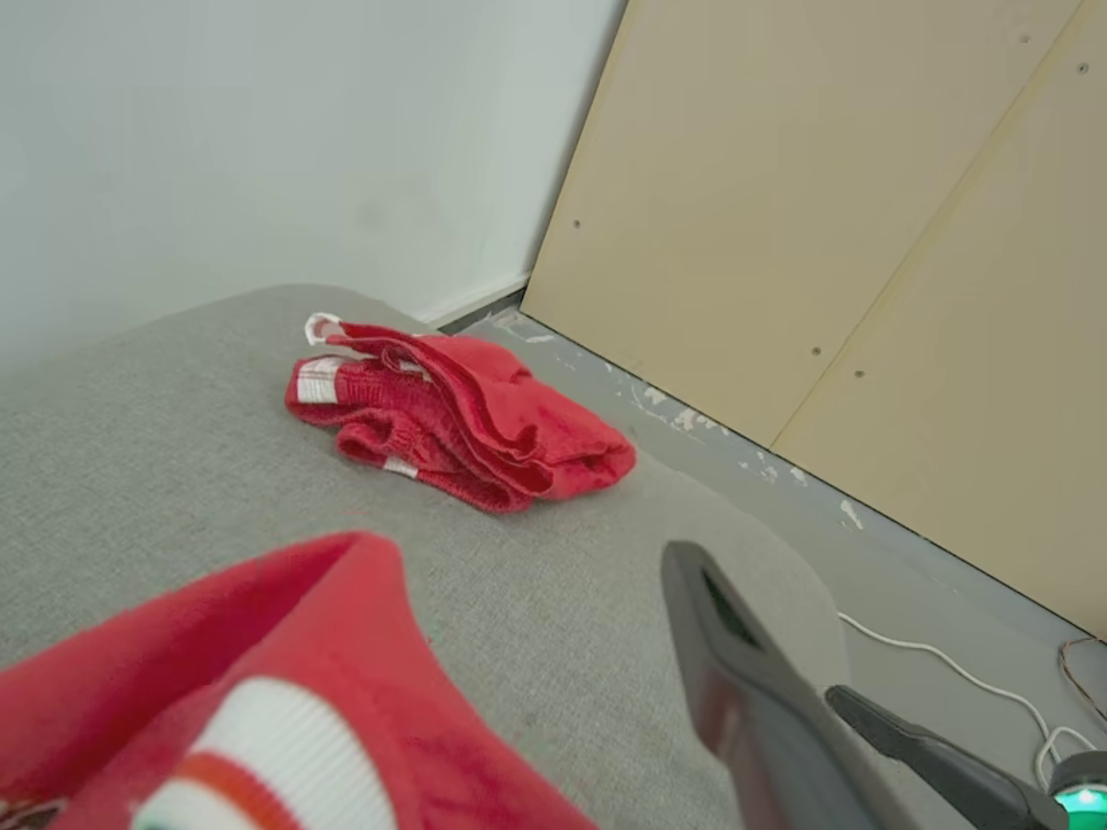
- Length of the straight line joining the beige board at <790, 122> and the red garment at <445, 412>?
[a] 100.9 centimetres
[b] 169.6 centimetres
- a
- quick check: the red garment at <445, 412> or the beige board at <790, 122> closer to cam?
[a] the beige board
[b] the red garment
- b
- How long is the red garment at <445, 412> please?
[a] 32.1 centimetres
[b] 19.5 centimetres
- b
